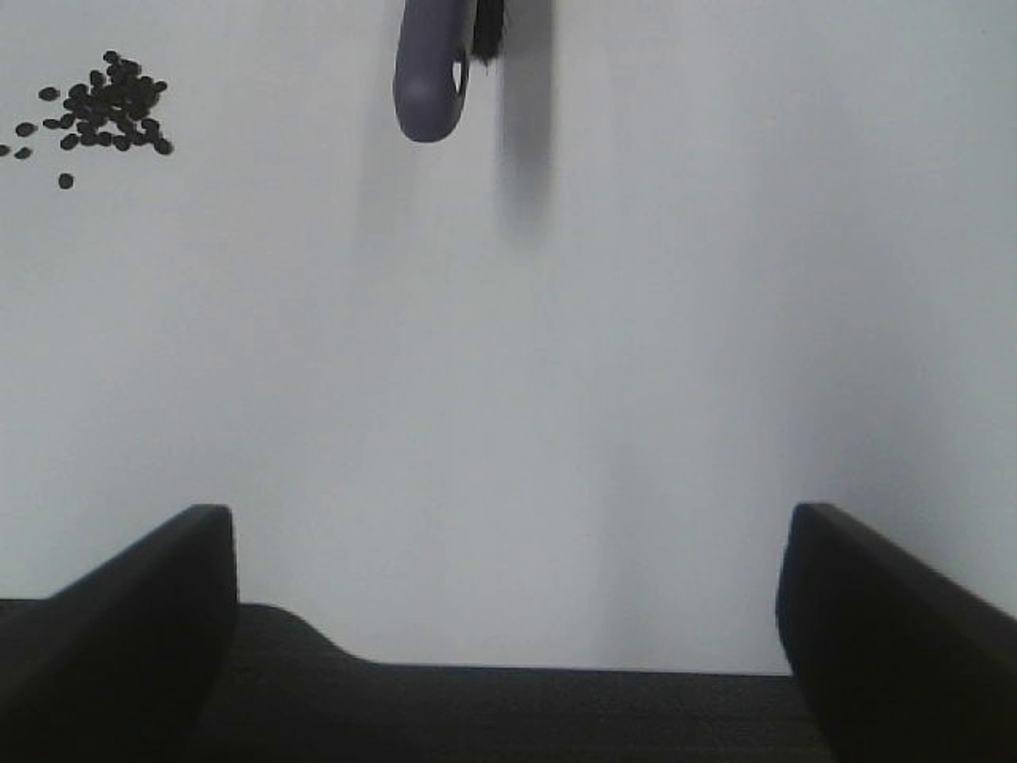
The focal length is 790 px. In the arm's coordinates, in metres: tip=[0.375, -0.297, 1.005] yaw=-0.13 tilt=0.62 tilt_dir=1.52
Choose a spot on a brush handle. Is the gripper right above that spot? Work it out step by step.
Brush handle: at (436, 38)
Spot straight below the gripper: (528, 559)
Offset right in the picture ≈ -0.034 m
Offset up in the picture ≈ 0.202 m
Picture right, in the arm's axes = (cos(yaw), sin(yaw)) = (cos(-0.13), sin(-0.13)) = (0.992, -0.130)
Picture up, in the arm's axes = (-sin(yaw), cos(yaw)) = (0.130, 0.992)
Move = offset right × picture right + offset up × picture up = -0.034 × (0.992, -0.130) + 0.202 × (0.130, 0.992) = (-0.007, 0.205) m
Target = tip + move = (0.375, -0.297) + (-0.007, 0.205) = (0.368, -0.092) m
Distance to move = √((-0.007)² + 0.205²) = 0.205 m
Lined up (within 0.02 m)? 0.205 ≥ 0.02, so no
